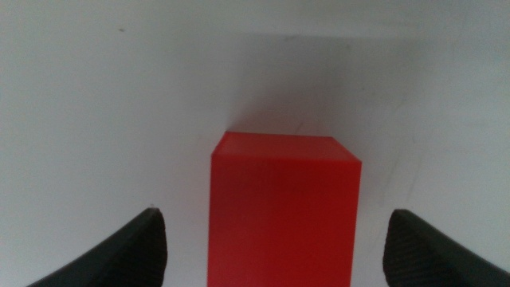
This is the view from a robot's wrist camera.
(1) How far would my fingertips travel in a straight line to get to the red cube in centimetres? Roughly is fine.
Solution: 1
